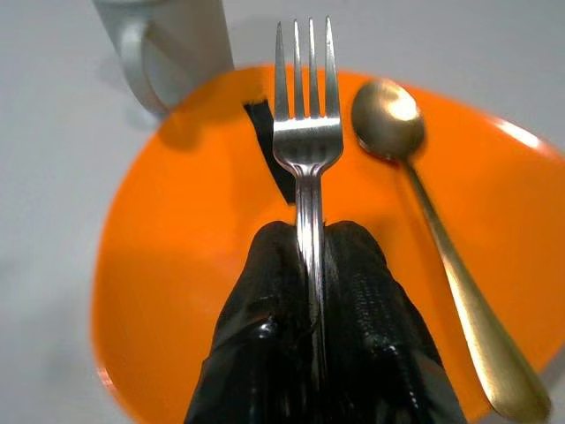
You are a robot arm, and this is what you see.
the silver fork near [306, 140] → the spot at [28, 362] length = 15 cm
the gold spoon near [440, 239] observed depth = 15 cm
